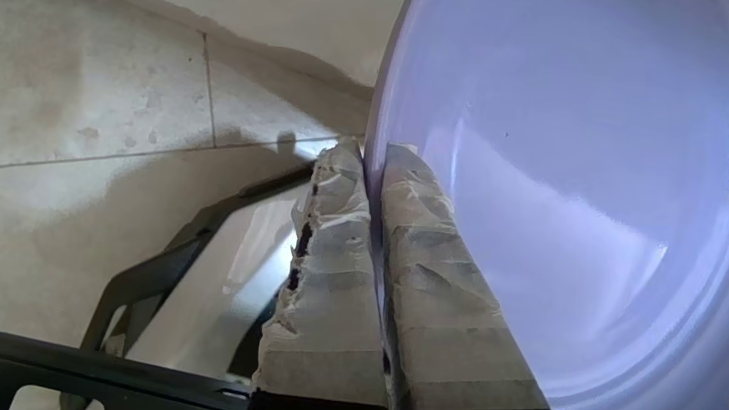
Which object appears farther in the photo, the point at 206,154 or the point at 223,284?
the point at 206,154

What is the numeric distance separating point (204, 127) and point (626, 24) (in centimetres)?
62.4

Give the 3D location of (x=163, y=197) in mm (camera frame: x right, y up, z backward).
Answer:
(-272, 11, -718)

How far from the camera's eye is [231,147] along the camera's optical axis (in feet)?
2.436

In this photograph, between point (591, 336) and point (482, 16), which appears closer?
point (482, 16)

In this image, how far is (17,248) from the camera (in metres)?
0.662

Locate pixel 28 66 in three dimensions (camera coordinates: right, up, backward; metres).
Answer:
(-0.414, 0.171, -0.637)

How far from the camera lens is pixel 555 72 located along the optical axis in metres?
0.176

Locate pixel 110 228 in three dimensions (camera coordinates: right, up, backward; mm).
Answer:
(-337, -31, -699)

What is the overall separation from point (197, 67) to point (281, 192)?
281mm

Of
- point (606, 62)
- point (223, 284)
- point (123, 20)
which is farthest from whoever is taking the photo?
point (123, 20)

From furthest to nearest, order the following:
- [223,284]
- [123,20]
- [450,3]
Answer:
[123,20] → [223,284] → [450,3]

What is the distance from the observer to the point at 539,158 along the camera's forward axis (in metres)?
0.181

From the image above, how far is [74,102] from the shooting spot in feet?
2.170

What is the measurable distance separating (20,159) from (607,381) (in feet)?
2.275

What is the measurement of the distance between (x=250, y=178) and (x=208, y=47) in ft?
0.610

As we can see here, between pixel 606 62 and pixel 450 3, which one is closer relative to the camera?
pixel 450 3

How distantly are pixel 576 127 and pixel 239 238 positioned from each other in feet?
1.330

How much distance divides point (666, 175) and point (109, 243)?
0.672 metres

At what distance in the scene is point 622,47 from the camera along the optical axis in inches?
7.25

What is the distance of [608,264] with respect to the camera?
200mm

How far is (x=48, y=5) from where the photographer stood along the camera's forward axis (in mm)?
635

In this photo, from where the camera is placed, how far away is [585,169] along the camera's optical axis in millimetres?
189
